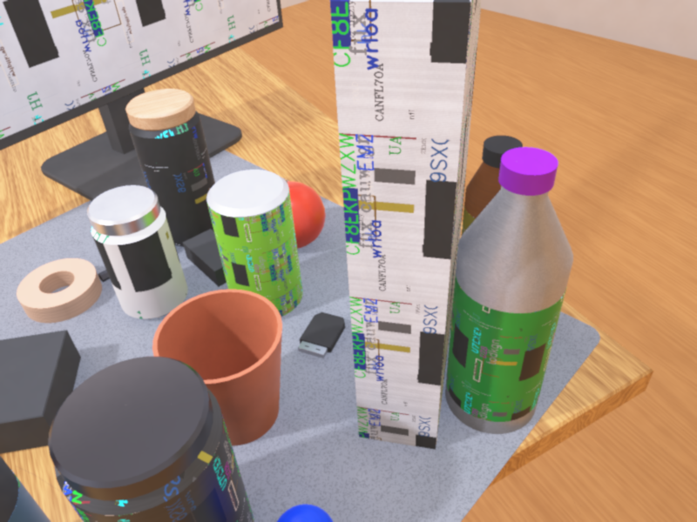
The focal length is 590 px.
Input: Depth of the jar at pixel x=173, y=158 from the viewer?
Output: 54.6cm from the camera.
Input: Depth reading at the can at pixel x=257, y=236?
Output: Depth: 46.4cm.
Input: what is distance of the spot at x=233, y=224 to the camera
Output: The spot at x=233, y=224 sits about 45.6cm away.
Input: What's the camera's distance to the spot at x=638, y=215?
Output: I'd say 178.7cm.
Input: Depth of the spot at x=280, y=445 from the viewer?
Output: Close to 43.0cm.
Input: Along the viewing direction, how far away is the spot at x=429, y=186?
Output: It's 28.2cm away.
